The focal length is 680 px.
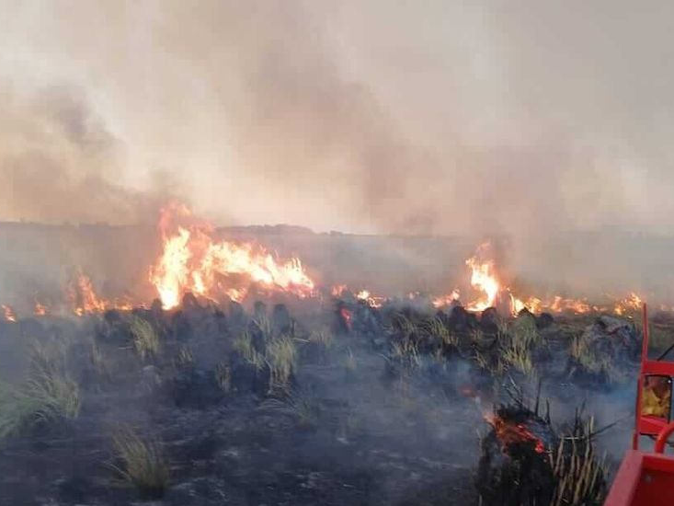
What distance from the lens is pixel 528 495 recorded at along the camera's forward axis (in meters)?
4.77

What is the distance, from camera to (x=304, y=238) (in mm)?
28800

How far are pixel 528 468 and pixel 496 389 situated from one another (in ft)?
11.1

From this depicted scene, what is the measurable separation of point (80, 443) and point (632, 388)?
641 cm

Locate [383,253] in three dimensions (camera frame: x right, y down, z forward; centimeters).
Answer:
(195, 2, 2828)

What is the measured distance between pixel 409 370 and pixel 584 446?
4.00m

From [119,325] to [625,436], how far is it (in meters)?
8.09

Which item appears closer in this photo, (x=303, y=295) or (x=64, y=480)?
(x=64, y=480)

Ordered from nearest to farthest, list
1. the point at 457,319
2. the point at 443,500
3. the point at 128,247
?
the point at 443,500 < the point at 457,319 < the point at 128,247

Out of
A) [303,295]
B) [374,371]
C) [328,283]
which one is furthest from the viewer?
[328,283]

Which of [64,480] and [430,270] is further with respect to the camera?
[430,270]

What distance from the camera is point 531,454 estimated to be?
192 inches

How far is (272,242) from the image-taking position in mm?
25099

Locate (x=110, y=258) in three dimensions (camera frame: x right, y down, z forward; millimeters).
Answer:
(-7066, 161, 21784)

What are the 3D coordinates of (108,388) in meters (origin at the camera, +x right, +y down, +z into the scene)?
(-2.85, 1.69, 8.68)

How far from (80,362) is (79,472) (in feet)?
12.2

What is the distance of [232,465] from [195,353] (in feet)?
13.6

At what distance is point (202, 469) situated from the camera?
608 cm

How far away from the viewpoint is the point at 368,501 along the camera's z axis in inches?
211

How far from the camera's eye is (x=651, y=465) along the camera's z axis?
2186 mm

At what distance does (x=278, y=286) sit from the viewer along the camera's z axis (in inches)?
575

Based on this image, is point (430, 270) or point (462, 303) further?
point (430, 270)

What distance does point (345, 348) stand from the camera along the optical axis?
10610mm
